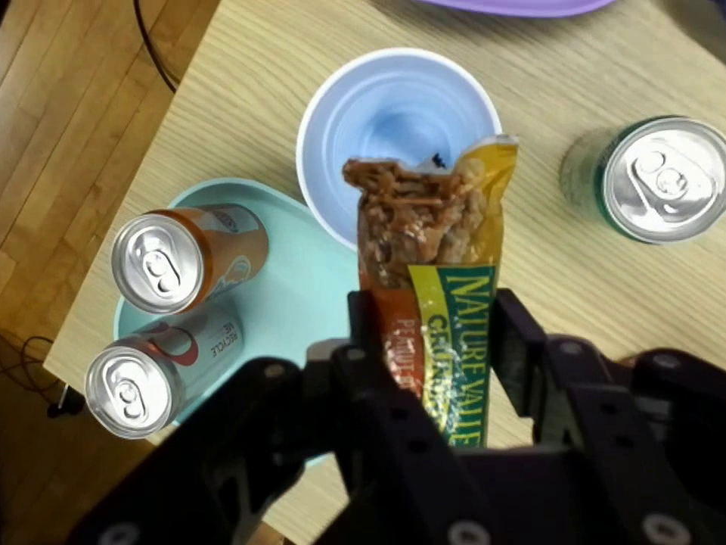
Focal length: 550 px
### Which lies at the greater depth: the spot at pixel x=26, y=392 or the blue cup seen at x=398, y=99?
The spot at pixel x=26, y=392

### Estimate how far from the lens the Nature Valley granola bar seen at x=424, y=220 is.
15.2 centimeters

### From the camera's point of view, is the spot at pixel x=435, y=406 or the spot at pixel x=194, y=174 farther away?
The spot at pixel x=194, y=174

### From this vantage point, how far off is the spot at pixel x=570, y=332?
37.3 centimeters

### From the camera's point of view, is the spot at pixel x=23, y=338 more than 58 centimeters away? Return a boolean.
True

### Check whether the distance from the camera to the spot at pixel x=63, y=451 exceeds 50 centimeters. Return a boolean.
True

